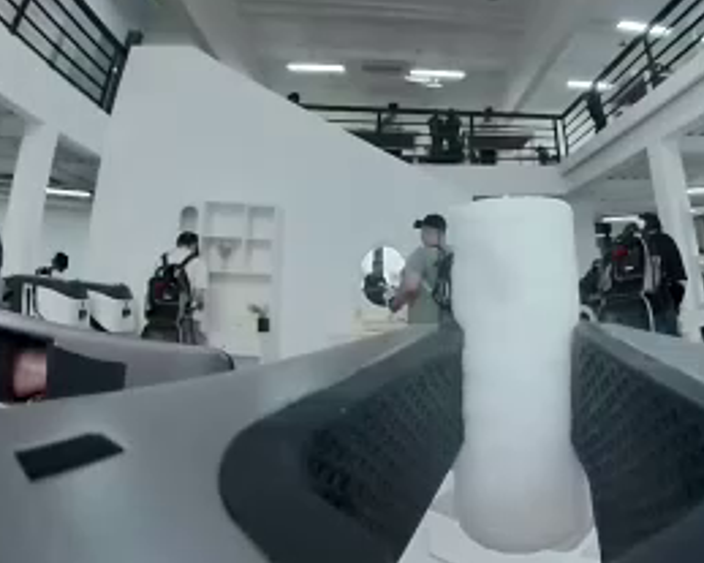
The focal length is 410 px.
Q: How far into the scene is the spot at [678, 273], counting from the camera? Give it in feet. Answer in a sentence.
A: That's 5.5 feet.
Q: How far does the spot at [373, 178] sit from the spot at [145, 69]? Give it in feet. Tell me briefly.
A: Around 9.0 feet.
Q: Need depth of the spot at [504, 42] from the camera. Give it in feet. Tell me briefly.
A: 20.9 feet.
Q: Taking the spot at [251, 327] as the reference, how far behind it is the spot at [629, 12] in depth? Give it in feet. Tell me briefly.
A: by 2.3 feet
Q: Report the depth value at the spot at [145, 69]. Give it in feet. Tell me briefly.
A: Around 13.7 feet.
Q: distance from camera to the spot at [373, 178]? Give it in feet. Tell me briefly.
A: Estimated at 13.5 feet.
